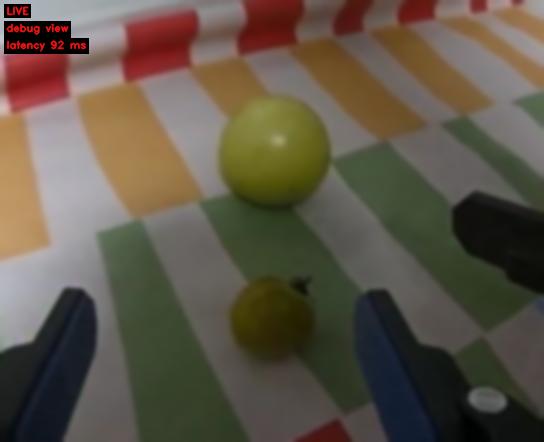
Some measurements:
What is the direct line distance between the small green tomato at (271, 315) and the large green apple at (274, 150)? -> Estimated: 7.4 cm.
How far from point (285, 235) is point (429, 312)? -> 6.9 cm
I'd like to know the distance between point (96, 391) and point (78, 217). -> roughly 8.6 cm
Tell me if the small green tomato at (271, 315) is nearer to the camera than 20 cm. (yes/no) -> yes
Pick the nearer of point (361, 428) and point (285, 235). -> The closer one is point (361, 428).
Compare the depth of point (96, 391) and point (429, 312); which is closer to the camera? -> Should be point (96, 391).
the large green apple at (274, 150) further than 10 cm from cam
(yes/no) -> yes
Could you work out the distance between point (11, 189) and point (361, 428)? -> They're about 18.9 cm apart.
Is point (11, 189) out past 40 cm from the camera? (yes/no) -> no
